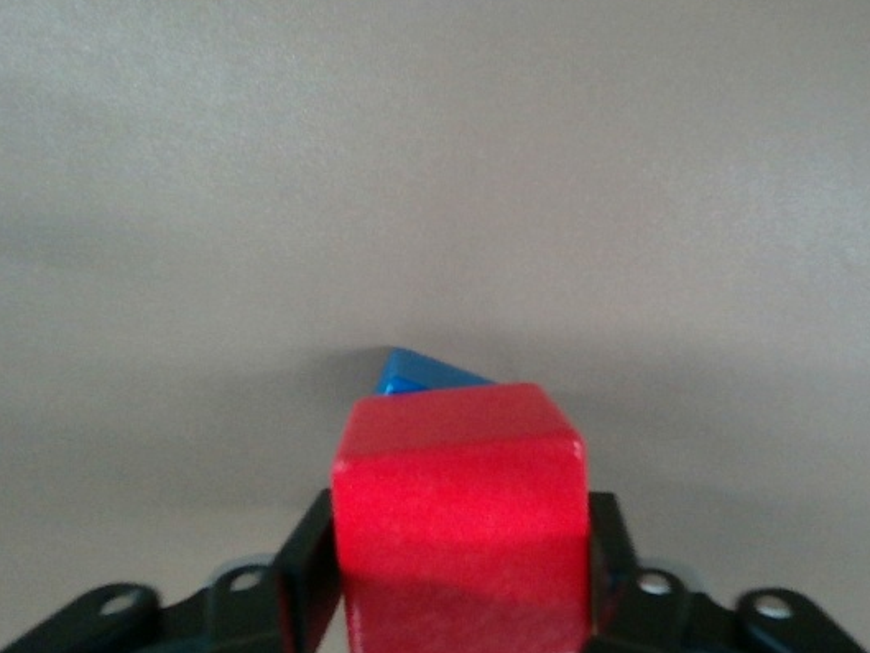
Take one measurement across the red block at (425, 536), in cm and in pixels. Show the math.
Actual size ≈ 5.0 cm
Endpoints: (337, 545), (587, 522)
Size in pixels = sqrt((587 - 337)^2 + (545 - 522)^2) = 251 px
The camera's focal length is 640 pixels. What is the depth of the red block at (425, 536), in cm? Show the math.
Depth = focal length * actual size / size in pixels = 640 * 5.0 / 251 = 12.7 cm
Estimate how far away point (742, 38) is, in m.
0.222
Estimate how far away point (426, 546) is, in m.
0.124
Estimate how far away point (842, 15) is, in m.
0.226
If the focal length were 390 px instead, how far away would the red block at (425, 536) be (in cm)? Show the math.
Depth = focal length * actual size / size in pixels = 390 * 5.0 / 251 = 7.8 cm
